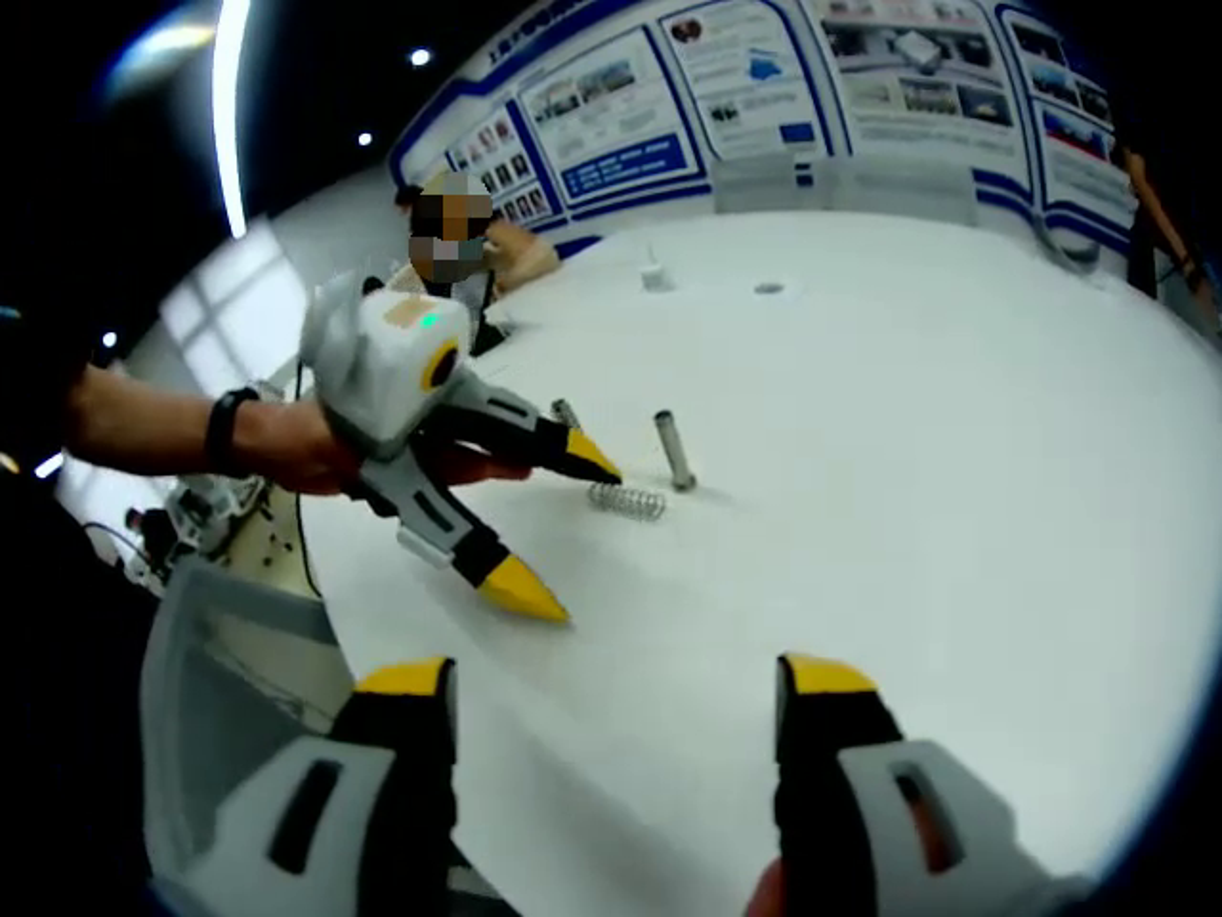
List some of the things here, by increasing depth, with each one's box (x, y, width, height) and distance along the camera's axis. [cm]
- metal bolt: [655, 411, 42, 82], 25.6 cm
- metal spring: [588, 483, 78, 39], 26.3 cm
- small white object: [642, 245, 32, 47], 52.3 cm

